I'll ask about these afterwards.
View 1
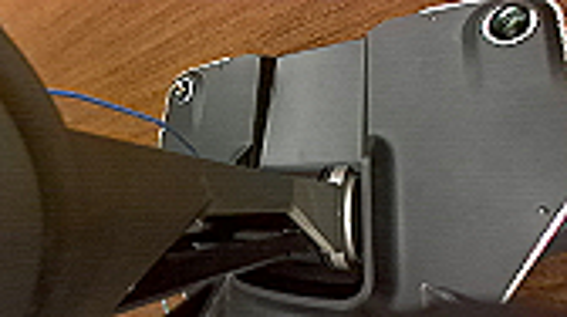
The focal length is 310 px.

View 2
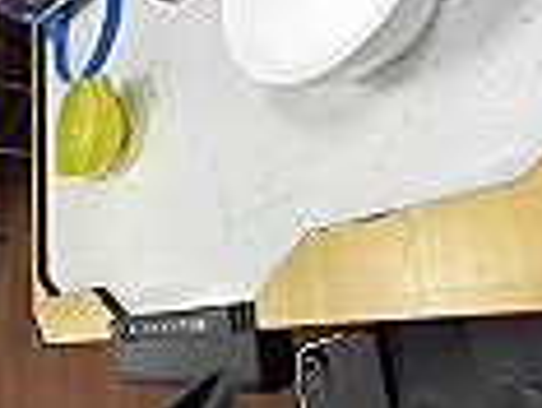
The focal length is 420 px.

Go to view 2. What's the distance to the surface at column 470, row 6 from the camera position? ~9in
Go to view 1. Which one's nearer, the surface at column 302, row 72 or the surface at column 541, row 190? the surface at column 541, row 190
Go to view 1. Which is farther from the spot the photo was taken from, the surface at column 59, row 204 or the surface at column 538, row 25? the surface at column 538, row 25
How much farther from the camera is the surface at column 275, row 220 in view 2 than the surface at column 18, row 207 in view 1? 9in
